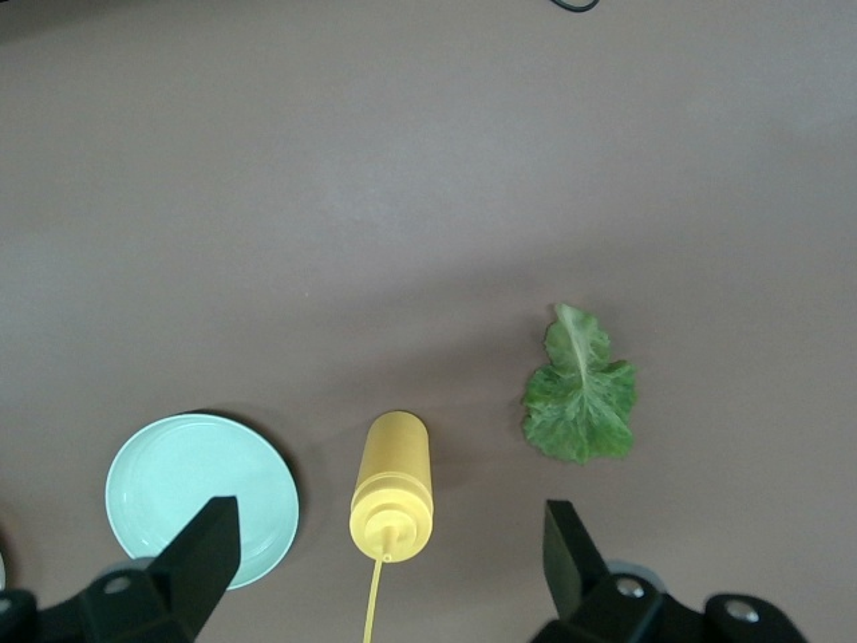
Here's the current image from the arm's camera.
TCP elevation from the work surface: 36.4cm
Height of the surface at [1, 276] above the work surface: 0.0cm
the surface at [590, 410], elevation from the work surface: 1.8cm
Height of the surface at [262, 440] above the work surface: 2.0cm
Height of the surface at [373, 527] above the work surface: 17.2cm
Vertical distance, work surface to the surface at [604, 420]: 1.7cm
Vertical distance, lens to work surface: 51.4cm
